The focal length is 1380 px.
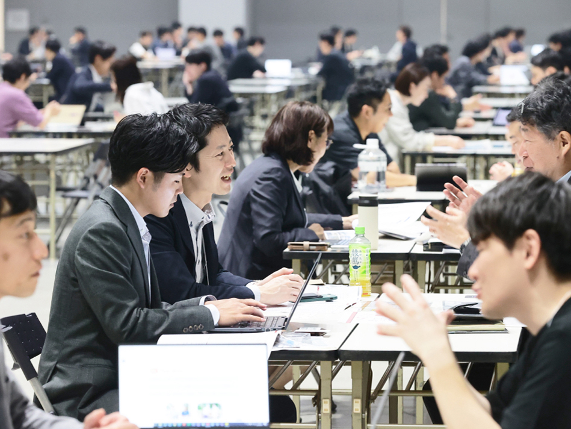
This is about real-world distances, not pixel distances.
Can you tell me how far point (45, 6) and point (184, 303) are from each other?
31.1 m

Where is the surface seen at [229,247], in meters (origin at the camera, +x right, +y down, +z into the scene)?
(-0.23, 0.13, 5.58)

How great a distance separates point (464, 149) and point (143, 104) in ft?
7.80

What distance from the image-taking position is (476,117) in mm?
13791

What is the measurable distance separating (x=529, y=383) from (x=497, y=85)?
17615 millimetres

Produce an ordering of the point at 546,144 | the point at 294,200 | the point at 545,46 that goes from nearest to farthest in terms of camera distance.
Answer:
1. the point at 546,144
2. the point at 294,200
3. the point at 545,46

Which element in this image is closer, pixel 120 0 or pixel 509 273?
pixel 509 273

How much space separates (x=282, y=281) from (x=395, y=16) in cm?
2995

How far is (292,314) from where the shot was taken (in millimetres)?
3744

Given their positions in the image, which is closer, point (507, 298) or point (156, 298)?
point (507, 298)

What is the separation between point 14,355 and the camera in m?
3.16

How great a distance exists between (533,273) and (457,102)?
35.6 feet

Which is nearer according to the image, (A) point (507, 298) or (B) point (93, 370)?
(A) point (507, 298)

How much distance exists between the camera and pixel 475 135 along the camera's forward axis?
37.9 feet

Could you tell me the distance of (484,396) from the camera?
2.33 meters

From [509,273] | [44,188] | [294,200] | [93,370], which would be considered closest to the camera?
[509,273]

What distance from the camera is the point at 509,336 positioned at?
11.6ft

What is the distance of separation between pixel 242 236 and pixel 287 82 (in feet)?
51.5

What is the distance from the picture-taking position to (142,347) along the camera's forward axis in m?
2.64

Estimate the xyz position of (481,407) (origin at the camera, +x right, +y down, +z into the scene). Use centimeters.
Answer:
(30, 29, 211)

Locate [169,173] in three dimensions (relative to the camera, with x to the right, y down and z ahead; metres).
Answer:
(-0.29, -0.10, 3.50)

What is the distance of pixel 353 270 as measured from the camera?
4.43 meters

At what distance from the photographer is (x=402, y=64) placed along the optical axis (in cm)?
2130
